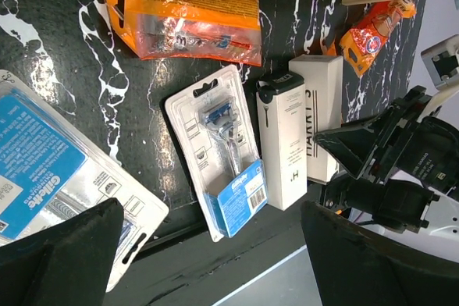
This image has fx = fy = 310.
<question>Looking from the gripper camera, is the orange pouch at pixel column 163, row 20 or the blister card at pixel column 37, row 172 the one closer to the fingertips?
[A] the blister card [B] the orange pouch</question>
<answer>[A]</answer>
<question>Quick one: left or right to back the gripper off from the white box at pixel column 281, row 92?
[A] right [B] left</question>
<answer>[B]</answer>
<question>The orange pouch doesn't move. Which direction in the frame, up or down, does the white box at pixel column 281, row 92 have to travel to reach it?
[A] up [B] down</question>
<answer>[A]</answer>
